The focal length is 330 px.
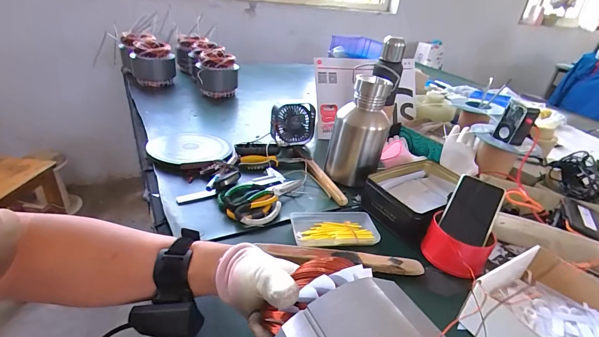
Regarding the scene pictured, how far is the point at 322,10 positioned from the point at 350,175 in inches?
58.27

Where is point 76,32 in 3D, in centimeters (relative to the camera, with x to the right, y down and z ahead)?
(-93.5, -57.0, 136.2)

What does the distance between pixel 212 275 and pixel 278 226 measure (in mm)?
271

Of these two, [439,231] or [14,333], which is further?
[14,333]

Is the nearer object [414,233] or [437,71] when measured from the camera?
[414,233]

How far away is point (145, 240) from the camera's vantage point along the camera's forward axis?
358 mm

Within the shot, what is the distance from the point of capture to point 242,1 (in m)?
1.728

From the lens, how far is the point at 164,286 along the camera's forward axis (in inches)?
13.41

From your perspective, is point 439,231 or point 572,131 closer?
point 439,231

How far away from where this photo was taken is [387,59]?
821mm

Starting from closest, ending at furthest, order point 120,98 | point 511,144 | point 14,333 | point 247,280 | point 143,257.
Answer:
point 247,280 < point 143,257 < point 511,144 < point 14,333 < point 120,98

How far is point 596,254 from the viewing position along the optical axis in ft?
1.896

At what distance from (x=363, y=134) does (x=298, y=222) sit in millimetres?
239

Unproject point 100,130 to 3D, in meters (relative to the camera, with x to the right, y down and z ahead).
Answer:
(-1.003, -0.194, 1.639)

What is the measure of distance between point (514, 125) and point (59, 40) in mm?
1729

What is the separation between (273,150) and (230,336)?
0.471 m

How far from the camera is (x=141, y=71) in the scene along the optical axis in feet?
3.963

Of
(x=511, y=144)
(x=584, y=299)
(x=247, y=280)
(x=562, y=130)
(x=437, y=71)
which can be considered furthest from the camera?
(x=437, y=71)

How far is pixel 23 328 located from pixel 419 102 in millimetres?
1554

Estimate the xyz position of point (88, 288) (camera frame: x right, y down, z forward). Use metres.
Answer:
(-0.224, 0.128, 0.346)

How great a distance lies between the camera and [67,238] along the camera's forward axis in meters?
0.343

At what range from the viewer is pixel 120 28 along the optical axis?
131.0cm

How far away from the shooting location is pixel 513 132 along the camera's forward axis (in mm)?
736
